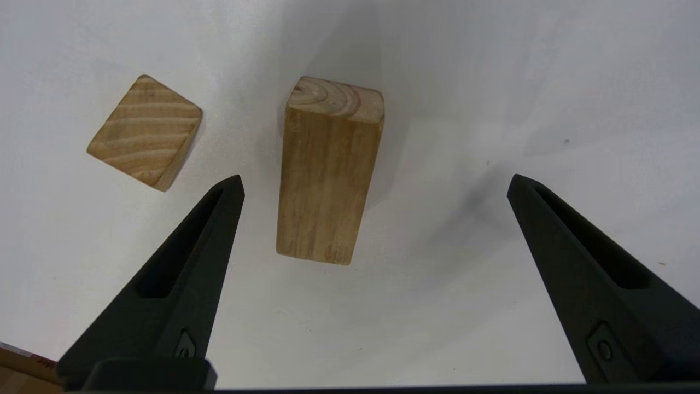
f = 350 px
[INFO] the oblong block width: 2.9 centimeters
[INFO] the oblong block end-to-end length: 6.5 centimeters
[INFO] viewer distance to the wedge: 12.8 centimeters
